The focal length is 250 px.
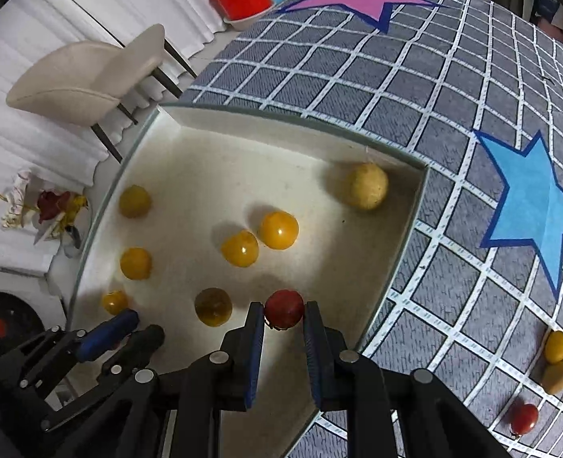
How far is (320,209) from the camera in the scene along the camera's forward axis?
14.6 cm

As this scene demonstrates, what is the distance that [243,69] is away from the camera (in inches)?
8.19

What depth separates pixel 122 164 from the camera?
0.564ft

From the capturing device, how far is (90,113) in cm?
61.6

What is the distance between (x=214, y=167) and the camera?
0.585 ft

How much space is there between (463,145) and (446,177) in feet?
0.109

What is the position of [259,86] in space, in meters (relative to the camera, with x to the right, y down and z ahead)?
(-0.020, -0.128, 0.195)

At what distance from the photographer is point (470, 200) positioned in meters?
0.122

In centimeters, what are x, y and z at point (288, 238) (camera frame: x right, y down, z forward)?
(0.4, 0.5, 13.2)

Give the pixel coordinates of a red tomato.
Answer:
(525, 418)

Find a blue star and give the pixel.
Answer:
(529, 210)

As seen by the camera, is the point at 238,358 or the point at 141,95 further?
the point at 141,95

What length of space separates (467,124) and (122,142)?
155.6 centimetres

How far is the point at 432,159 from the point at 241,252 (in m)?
0.134

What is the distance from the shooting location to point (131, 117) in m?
1.143

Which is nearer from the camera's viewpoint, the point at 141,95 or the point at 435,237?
the point at 435,237

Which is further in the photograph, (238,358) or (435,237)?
(435,237)

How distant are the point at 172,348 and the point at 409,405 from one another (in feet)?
0.504

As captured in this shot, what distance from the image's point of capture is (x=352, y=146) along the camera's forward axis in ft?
0.413
